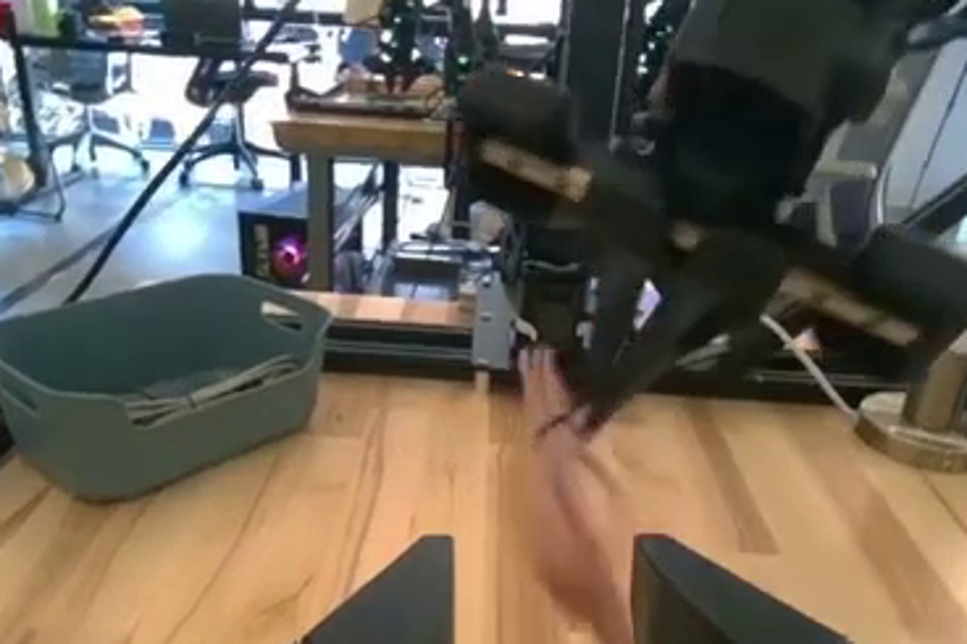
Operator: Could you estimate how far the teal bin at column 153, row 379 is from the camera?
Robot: 64.0 centimetres.
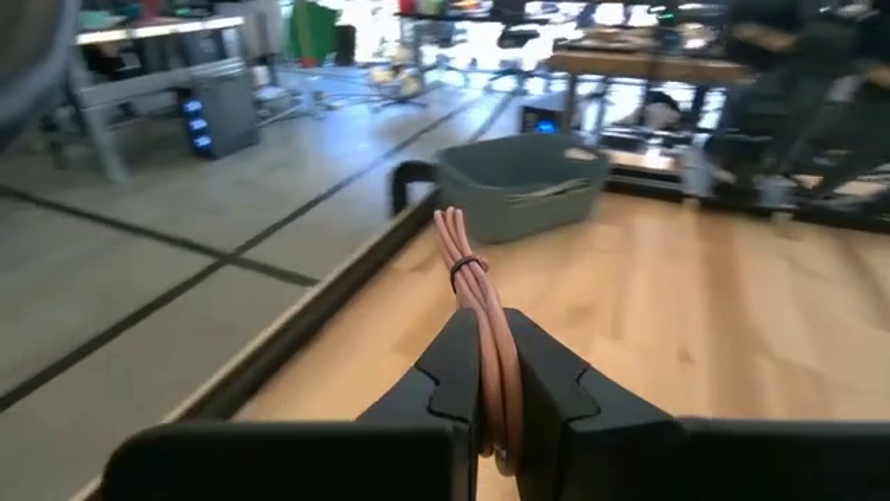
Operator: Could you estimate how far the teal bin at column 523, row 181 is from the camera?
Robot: 66.9 centimetres.
